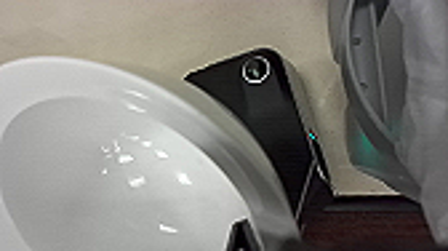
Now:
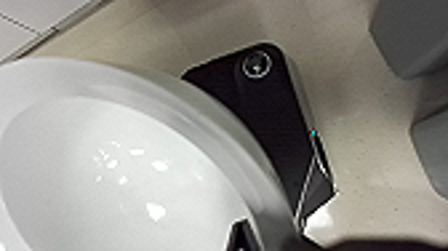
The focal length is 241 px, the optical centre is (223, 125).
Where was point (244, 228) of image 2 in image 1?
on the gripper
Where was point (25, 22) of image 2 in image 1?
out of view
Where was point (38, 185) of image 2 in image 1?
[58, 185]
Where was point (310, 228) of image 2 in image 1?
hidden
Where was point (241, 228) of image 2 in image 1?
on the gripper
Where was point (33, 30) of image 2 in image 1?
out of view
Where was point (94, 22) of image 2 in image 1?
out of view
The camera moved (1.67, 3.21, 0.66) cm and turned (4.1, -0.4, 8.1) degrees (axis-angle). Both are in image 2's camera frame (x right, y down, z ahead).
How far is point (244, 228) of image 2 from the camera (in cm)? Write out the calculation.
In image 1: it moves with the camera, so can't triangulate
Depth by eye ≈ 14.0 cm
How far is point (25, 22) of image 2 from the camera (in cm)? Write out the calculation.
In image 1: out of view, so can't triangulate
Depth by eye ≈ 100.9 cm
